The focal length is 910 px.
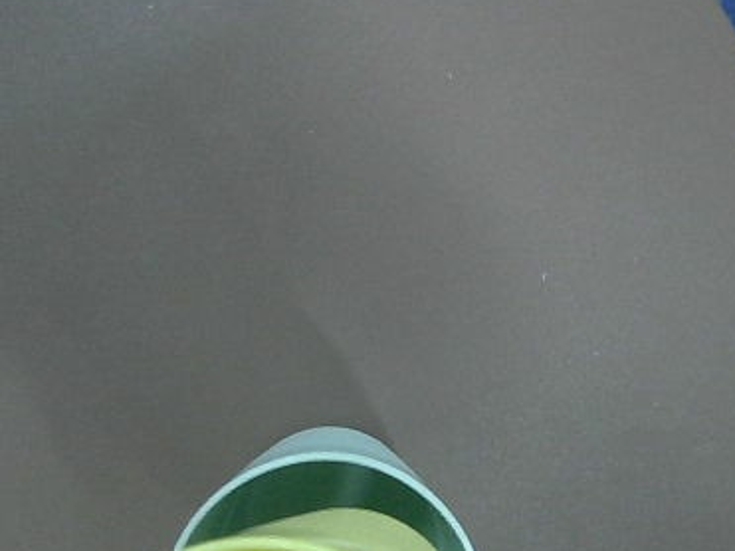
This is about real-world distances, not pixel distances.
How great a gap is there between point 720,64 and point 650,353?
102 millimetres

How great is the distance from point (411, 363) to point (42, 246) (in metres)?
0.13

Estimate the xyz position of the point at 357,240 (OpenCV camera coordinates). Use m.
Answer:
(-0.003, -0.012, 0.304)

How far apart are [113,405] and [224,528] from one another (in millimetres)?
71

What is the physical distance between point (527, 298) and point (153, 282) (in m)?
0.12

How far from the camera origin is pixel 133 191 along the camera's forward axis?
0.989 ft

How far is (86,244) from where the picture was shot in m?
0.30

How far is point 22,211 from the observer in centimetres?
30.0

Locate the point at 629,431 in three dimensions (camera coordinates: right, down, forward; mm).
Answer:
(89, 53, 309)

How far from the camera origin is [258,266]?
304mm

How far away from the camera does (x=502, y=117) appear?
12.00 inches

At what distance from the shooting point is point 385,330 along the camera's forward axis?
1.002ft

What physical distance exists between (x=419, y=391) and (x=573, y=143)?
99mm

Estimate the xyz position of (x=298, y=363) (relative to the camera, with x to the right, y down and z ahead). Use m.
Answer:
(-0.023, 0.029, 0.305)

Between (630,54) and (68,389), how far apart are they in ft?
0.71

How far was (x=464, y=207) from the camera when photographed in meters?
0.30

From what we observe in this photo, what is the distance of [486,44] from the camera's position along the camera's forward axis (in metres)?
0.30

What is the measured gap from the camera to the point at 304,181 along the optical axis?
11.94 inches
